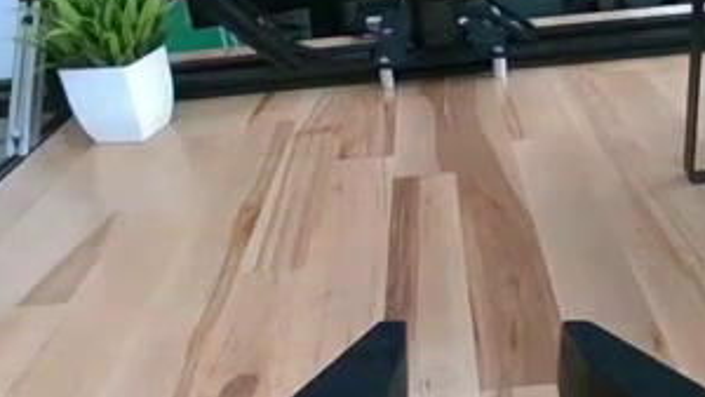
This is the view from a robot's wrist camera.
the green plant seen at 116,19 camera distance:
62cm
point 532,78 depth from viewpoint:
69cm
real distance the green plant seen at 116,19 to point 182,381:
35cm
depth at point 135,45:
63cm
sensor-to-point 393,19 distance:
80cm
